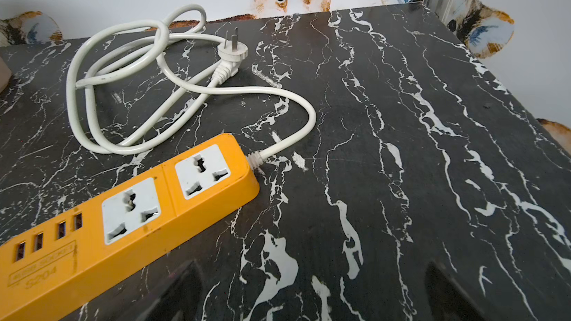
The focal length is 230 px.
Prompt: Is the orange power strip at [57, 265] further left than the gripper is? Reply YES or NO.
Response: YES

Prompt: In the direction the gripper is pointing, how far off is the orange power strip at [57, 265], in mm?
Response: 28

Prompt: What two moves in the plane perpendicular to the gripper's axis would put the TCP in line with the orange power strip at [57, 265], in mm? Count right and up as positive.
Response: [-153, -36]

